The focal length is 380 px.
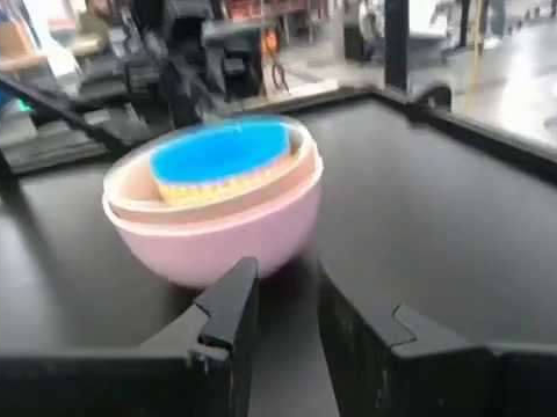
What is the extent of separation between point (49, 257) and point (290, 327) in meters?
0.292

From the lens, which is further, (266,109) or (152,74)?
(266,109)

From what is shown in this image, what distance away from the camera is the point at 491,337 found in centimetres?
26.7

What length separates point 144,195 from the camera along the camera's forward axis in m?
0.332

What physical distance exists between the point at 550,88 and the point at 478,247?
248.7 centimetres

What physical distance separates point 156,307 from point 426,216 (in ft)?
0.905

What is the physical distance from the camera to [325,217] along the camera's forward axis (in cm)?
40.9

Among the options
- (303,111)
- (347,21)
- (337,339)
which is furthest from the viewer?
(347,21)

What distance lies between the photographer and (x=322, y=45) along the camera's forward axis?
4.000 m

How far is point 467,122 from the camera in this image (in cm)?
54.0

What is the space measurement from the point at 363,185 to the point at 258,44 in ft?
0.994

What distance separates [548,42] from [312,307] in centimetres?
369.5

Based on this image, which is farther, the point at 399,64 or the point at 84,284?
the point at 399,64

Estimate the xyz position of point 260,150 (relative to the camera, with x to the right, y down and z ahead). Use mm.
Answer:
(-18, -56, 361)

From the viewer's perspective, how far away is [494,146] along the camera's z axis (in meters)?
0.491

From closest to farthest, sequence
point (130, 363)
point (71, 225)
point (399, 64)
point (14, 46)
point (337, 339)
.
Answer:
point (130, 363) < point (337, 339) < point (71, 225) < point (14, 46) < point (399, 64)

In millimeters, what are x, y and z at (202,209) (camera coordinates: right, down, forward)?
(-51, 0, 248)

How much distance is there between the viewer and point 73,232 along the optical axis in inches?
17.32

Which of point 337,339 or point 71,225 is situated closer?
point 337,339

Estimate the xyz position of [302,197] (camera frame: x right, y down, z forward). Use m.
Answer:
(0.016, -0.008, 0.274)

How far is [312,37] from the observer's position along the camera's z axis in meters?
4.007

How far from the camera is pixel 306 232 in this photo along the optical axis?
299 mm

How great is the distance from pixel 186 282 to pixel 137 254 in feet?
0.136
